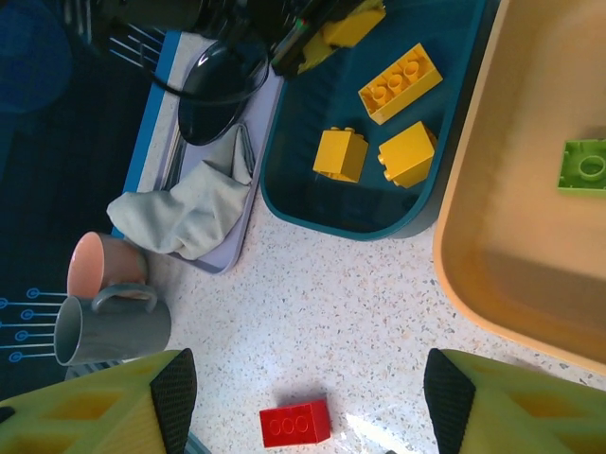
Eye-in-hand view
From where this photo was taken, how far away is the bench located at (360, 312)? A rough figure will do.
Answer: 13 inches
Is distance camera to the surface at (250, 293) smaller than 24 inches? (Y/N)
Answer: Y
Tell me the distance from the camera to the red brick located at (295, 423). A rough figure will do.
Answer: 13 inches
